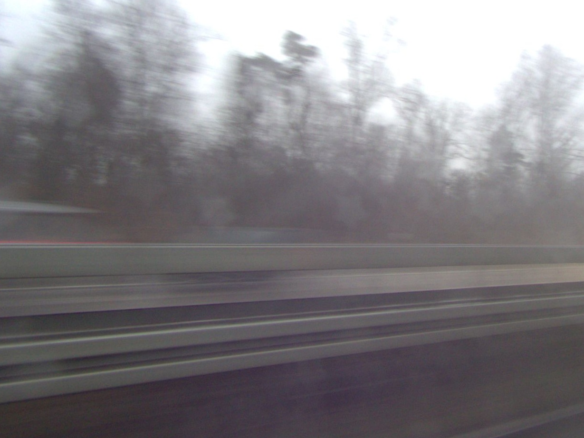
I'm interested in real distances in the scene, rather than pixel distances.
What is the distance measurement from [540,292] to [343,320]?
120 inches

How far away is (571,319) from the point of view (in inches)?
186

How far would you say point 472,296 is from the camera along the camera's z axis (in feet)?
14.7

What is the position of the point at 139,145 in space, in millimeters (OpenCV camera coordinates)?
(-9153, -4302, 29916)

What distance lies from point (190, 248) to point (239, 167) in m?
33.6

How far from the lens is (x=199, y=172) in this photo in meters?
30.0

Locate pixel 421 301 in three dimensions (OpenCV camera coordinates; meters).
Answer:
(1.27, 0.78, 4.48)

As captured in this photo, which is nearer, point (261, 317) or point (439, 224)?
point (261, 317)

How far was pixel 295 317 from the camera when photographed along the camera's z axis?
3872mm

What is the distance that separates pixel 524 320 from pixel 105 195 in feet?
16.7

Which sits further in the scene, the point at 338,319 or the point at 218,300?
the point at 218,300

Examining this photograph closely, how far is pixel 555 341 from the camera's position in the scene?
5035 mm

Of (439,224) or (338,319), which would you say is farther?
(439,224)

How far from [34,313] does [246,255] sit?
145 centimetres

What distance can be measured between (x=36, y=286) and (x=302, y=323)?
1.68m

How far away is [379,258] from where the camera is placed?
13.0ft

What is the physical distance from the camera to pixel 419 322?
3.88 metres

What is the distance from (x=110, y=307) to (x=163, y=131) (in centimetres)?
2408

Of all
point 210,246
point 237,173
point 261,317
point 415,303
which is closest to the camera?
point 210,246

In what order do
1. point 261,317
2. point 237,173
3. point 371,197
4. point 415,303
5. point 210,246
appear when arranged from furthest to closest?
point 237,173 → point 371,197 → point 415,303 → point 261,317 → point 210,246

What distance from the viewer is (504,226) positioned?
132 ft

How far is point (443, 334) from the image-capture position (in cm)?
395

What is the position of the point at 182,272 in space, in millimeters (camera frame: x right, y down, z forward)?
(-731, 351, 3255)
